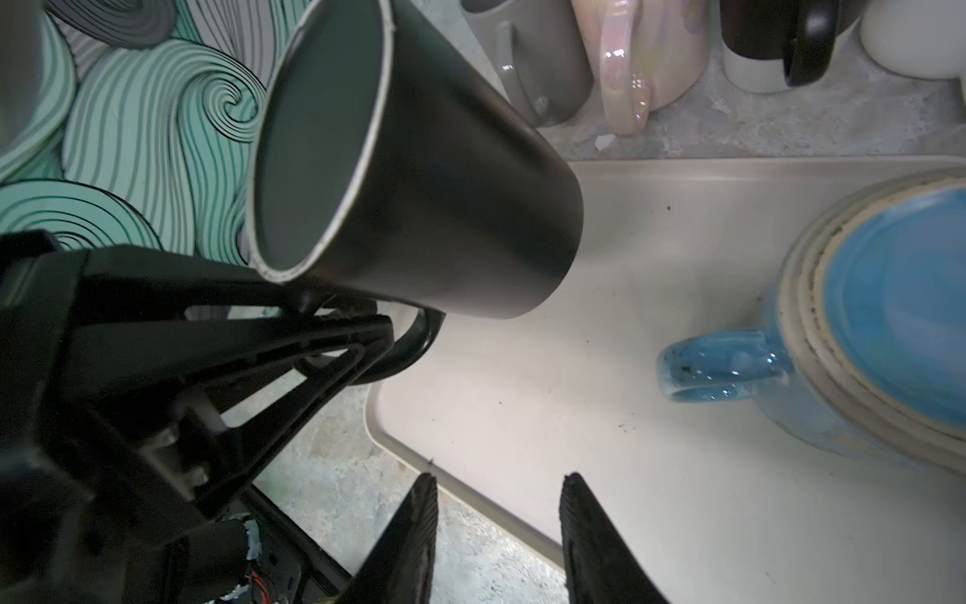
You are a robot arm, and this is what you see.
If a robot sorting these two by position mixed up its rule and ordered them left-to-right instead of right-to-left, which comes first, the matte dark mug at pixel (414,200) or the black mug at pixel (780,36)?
The matte dark mug

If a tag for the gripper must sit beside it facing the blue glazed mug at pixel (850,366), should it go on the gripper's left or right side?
Right

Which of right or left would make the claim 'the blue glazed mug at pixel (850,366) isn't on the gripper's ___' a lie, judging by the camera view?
Right

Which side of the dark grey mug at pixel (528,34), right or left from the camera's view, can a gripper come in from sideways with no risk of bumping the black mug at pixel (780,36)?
Left

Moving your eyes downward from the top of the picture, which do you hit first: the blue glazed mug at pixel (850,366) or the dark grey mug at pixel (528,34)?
The dark grey mug

